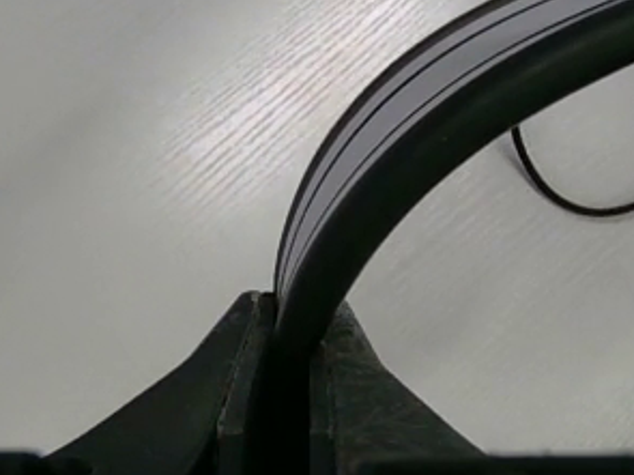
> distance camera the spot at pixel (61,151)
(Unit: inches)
16.5 in
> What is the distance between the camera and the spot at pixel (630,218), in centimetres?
42.1 cm
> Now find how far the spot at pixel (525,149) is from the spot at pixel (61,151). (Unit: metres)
0.233 m
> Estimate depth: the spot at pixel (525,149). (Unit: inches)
16.7 in
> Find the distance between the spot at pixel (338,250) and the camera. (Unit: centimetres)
11.0 cm
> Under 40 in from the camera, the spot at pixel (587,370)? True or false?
true
